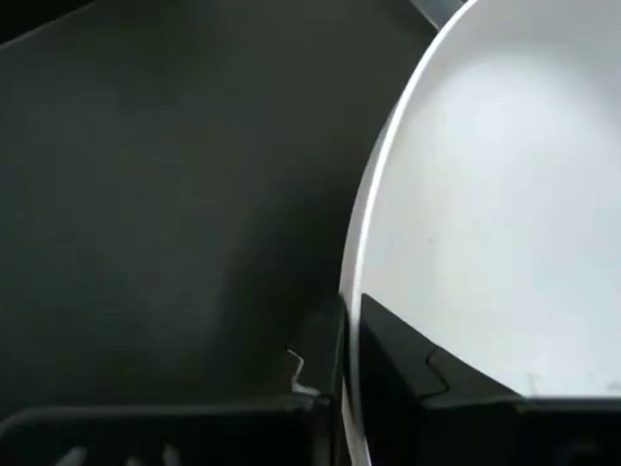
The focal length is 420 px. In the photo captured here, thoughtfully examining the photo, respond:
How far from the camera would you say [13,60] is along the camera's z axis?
20.3 cm

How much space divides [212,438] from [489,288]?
16.5cm

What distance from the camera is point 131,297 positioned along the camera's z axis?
19.0cm

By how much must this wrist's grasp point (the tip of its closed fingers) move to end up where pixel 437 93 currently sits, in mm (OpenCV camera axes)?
(37, -70, 42)

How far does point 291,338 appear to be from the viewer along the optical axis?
8.12 inches

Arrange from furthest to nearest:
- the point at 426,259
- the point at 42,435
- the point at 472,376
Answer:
the point at 426,259
the point at 472,376
the point at 42,435

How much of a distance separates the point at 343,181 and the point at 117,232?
0.402ft

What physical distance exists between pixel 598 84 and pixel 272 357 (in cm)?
20.7

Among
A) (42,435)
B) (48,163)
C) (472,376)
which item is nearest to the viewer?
(42,435)

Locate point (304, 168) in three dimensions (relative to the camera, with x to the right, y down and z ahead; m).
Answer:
(-0.003, -0.036, 0.237)

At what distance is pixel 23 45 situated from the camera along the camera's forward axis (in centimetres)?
20.7

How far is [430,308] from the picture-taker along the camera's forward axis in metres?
0.15

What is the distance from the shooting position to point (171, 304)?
0.637 feet

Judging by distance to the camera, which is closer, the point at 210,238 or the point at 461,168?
the point at 461,168

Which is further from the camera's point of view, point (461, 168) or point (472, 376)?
point (461, 168)

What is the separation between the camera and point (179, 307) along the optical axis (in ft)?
0.64

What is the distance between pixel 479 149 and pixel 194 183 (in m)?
0.14

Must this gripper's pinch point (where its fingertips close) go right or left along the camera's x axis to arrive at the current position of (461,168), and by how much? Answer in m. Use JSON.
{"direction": "right", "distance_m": 0.049}

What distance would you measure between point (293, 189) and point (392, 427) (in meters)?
0.17

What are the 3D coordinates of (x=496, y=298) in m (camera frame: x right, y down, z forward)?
(0.079, 0.028, 0.179)

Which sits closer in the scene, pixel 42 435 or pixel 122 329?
pixel 42 435

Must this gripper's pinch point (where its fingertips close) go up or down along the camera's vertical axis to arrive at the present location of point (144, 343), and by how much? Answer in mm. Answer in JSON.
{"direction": "down", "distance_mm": 29}

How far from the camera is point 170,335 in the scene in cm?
19.0

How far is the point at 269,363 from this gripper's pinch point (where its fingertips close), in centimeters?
10.4

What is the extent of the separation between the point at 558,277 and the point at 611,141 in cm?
8.0

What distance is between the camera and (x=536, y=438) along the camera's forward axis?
0.04 m

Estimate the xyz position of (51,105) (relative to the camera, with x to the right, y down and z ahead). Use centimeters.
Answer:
(-12.7, -6.2, 20.3)
